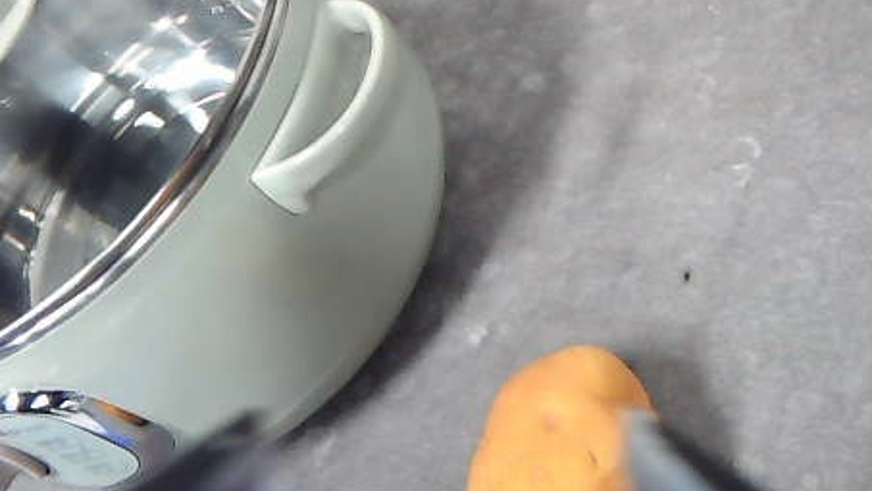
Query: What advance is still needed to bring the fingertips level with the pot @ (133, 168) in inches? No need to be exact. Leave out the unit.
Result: 12
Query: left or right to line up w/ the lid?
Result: left
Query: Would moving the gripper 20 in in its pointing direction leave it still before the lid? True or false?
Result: False.
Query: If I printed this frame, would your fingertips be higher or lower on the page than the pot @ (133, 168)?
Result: Lower.
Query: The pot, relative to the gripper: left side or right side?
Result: left
